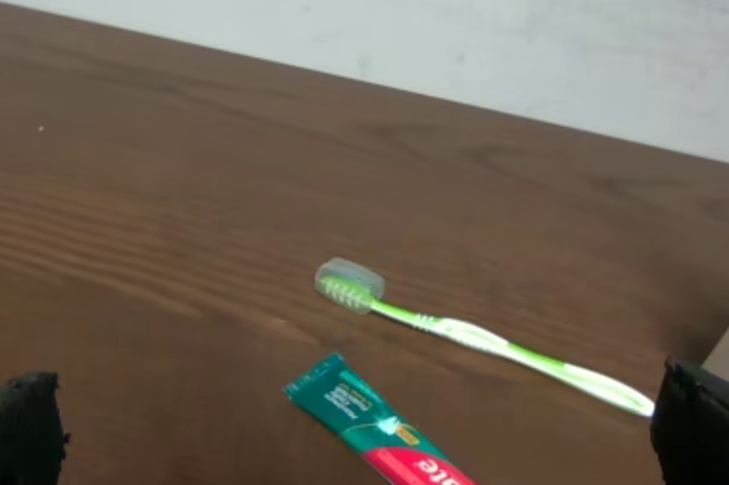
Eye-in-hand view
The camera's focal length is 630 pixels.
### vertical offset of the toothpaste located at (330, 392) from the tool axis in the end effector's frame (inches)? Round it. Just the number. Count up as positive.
-6

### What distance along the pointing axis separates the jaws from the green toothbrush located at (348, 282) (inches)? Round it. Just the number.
9

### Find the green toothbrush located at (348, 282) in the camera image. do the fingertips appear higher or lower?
lower

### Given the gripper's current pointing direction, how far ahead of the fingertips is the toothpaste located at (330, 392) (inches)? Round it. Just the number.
6

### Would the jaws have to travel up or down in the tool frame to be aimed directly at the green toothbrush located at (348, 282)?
down

